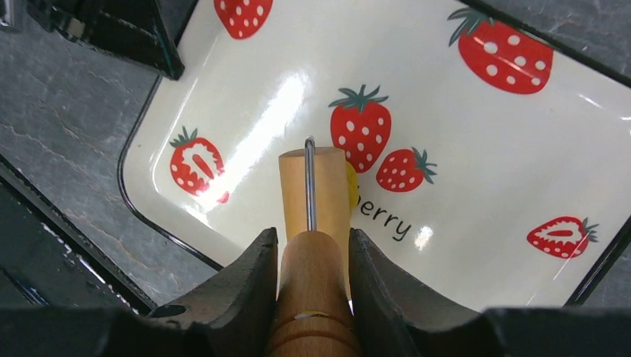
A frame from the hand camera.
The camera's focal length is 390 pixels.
Input: How far does the spot at pixel (312,60) sit from the spot at pixel (317,246)? In centimetres, please.
Output: approximately 19.5 cm
Input: Using depth, how far is the spot at pixel (267,96) from the spot at pixel (536,62)? In centimetres, please.
Output: approximately 19.6 cm
Input: the depth at the spot at pixel (267,96)? In centimetres, please.
Output: approximately 30.8 cm
Input: depth of the spot at pixel (536,62)
In centimetres, please.
Output: approximately 27.1 cm
